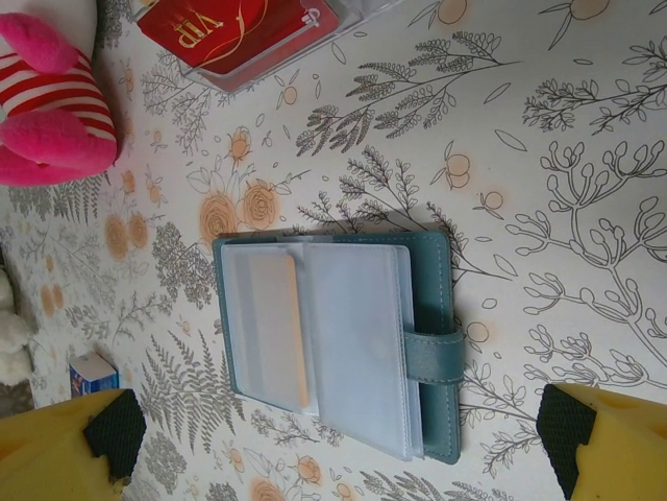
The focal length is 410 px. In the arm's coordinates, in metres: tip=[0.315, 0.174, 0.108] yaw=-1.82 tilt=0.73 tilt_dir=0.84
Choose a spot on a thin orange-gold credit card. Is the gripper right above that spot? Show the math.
Thin orange-gold credit card: at (278, 330)
Spot straight below the gripper: (483, 311)
Offset right in the image ≈ -0.109 m
Offset up in the image ≈ -0.025 m
Image right, in the arm's axes = (cos(yaw), sin(yaw)) = (cos(-1.82), sin(-1.82)) = (-0.247, -0.969)
Image up, in the arm's axes = (-sin(yaw), cos(yaw)) = (0.969, -0.247)
Move = offset right × image right + offset up × image up = -0.109 × (-0.247, -0.969) + (-0.025) × (0.969, -0.247) = (0.003, 0.112) m
New position = tip + move = (0.315, 0.174) + (0.003, 0.112) = (0.318, 0.286) m
Distance to move = √(0.003² + 0.112²) = 0.112 m
Lined up (within 0.02 m)? 0.112 ≥ 0.02, so no
